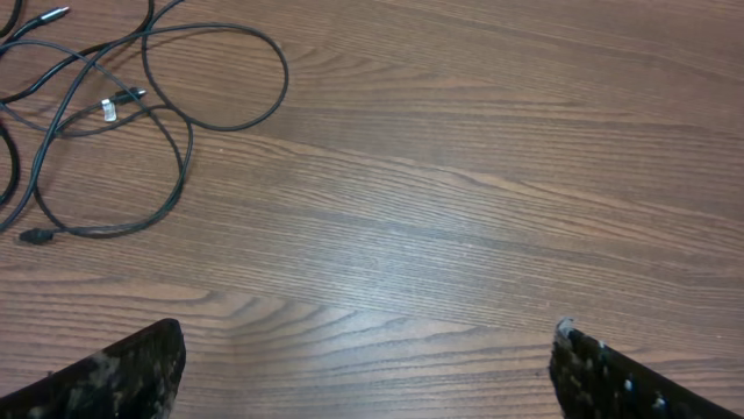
Measured left/right from the fingertips, the black plug at <37, 236> sits 30 centimeters to the left.
The approach depth from the fingertips to the black plug at <37, 236> is about 21 centimeters.
